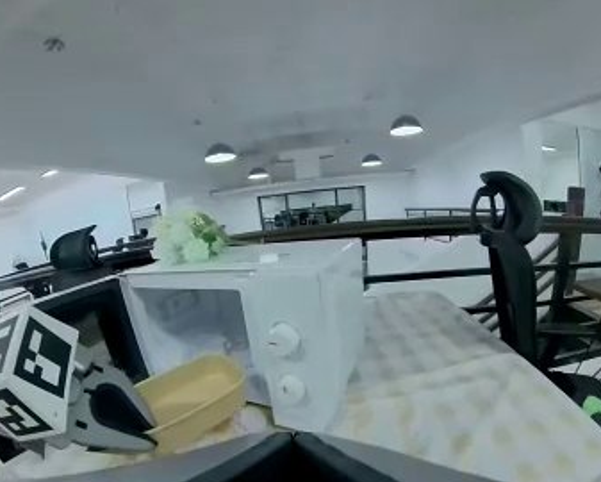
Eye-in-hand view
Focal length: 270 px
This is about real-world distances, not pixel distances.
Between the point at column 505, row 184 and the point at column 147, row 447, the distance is 0.83 meters.
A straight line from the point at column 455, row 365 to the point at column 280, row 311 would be 0.42 meters long.
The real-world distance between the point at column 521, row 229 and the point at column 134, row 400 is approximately 0.76 meters.
